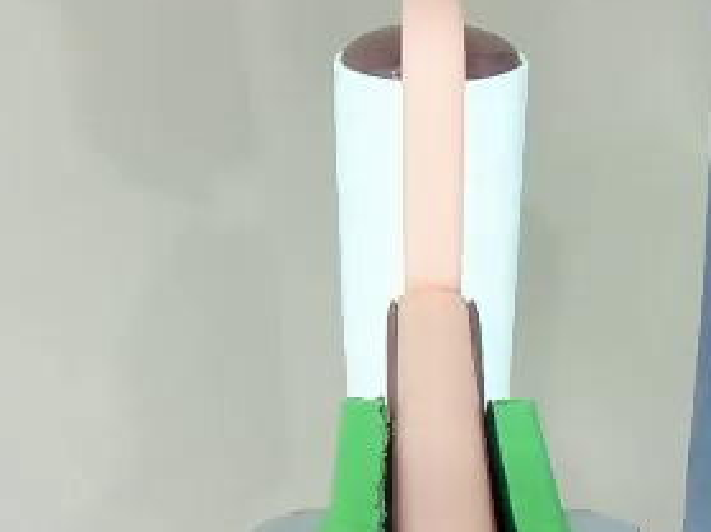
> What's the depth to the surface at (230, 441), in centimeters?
39.3
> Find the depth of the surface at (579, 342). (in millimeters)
388
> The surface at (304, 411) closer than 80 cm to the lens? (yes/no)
yes
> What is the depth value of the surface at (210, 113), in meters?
0.340
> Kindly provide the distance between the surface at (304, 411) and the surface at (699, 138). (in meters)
0.200
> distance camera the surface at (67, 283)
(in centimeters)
36.1
